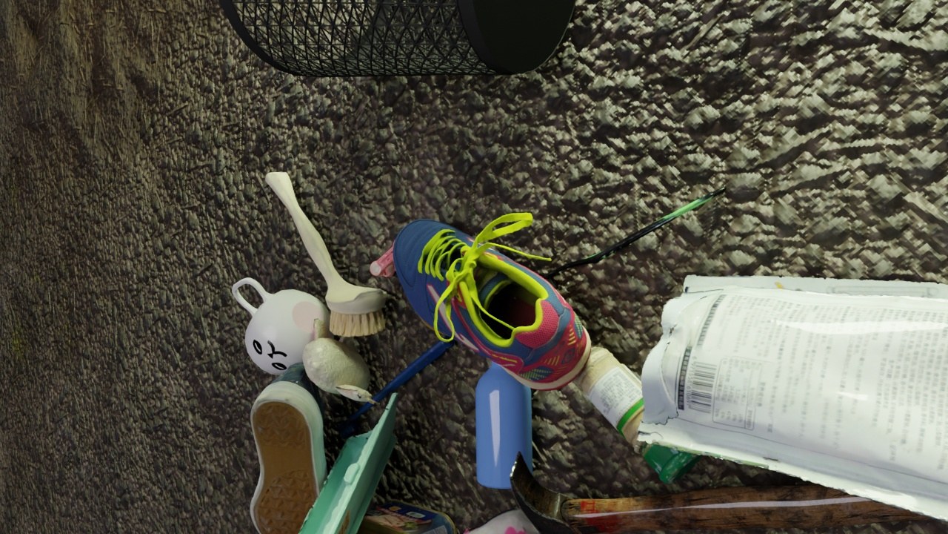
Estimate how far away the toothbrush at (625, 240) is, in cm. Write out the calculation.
Opposite edges: (546, 278), (725, 190)
Actual span across the view ≈ 15.8 cm
Apparent span = √((725 - 546)² + (278 - 190)²) = 199 px
Focal length ≈ 680 px
Distance = focal length × actual span / apparent span = 680 × 15.8 / 199 = 54.0 cm
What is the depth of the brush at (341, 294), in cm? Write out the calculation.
Opposite edges: (286, 172), (358, 336)
Actual span across the view ≈ 19.6 cm
Apparent span = √((358 - 286)² + (336 - 172)²) = 179 px
Distance = focal length × actual span / apparent span = 680 × 19.6 / 179 = 74.5 cm
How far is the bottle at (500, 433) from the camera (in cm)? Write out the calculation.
Opposite edges: (496, 363), (499, 489)
Actual span across the view ≈ 10.8 cm
Apparent span = √((499 - 496)² + (489 - 363)²) = 126 px
Distance = focal length × actual span / apparent span = 680 × 10.8 / 126 = 58.3 cm
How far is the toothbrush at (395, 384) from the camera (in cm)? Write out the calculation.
Opposite edges: (340, 435), (445, 341)
Actual span across the view ≈ 14.2 cm
Apparent span = √((445 - 340)² + (435 - 341)²) = 141 px
Distance = focal length × actual span / apparent span = 680 × 14.2 / 141 = 68.5 cm
